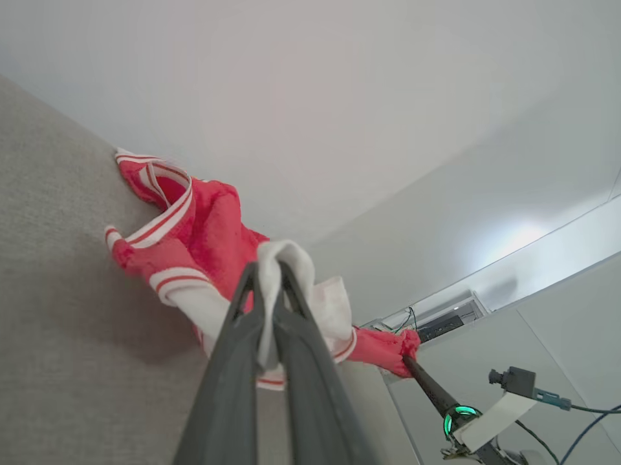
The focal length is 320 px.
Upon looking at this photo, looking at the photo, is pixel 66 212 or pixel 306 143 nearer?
pixel 66 212

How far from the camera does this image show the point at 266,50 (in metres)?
0.404

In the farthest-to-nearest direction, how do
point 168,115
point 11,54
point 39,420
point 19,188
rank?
point 168,115 → point 11,54 → point 19,188 → point 39,420

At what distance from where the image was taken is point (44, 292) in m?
0.160

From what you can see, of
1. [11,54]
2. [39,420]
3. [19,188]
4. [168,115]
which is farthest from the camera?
[168,115]

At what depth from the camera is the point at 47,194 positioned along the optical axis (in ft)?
0.642

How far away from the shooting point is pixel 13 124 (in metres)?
0.203

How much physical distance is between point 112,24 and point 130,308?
0.324 meters

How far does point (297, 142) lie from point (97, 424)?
474 millimetres

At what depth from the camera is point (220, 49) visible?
0.383m

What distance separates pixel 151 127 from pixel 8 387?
387 millimetres

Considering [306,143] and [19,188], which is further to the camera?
[306,143]

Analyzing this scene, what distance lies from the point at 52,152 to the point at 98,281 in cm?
11.7

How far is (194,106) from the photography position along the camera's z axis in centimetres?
42.7

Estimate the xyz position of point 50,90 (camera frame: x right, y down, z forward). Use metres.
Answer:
(-0.317, -0.175, 0.341)

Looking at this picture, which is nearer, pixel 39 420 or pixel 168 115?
pixel 39 420

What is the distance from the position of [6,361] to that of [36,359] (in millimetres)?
13

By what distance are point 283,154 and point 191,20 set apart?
0.820 ft

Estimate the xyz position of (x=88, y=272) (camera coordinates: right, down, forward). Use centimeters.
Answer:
(-14.3, 2.6, 19.0)

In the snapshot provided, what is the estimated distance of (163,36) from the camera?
13.69 inches

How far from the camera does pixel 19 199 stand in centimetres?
17.6

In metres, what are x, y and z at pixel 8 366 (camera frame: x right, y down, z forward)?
(-0.139, 0.063, 0.129)

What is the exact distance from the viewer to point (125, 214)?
25.0cm
